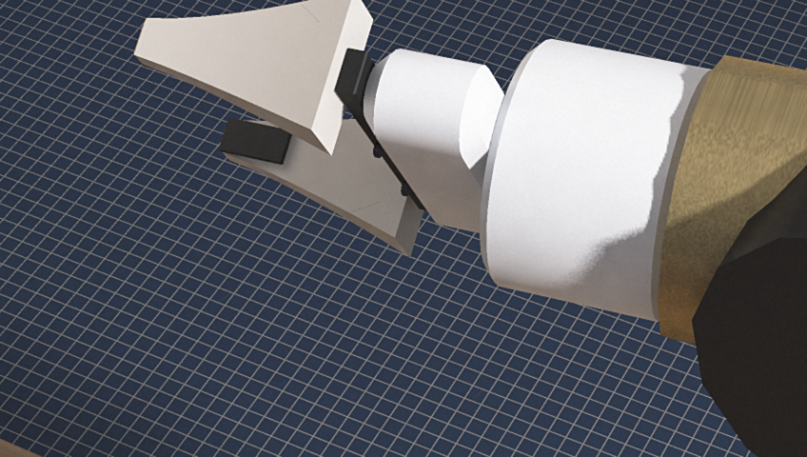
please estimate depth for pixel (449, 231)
Estimated at 2.01 meters.
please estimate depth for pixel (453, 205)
Estimated at 0.65 meters.
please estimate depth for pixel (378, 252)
Estimated at 2.00 meters.
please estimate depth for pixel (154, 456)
Estimated at 1.84 meters.
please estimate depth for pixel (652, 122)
Estimated at 0.60 meters.
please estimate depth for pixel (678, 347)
Estimated at 1.92 meters.
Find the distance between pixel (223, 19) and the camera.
Looks like 0.62 meters.
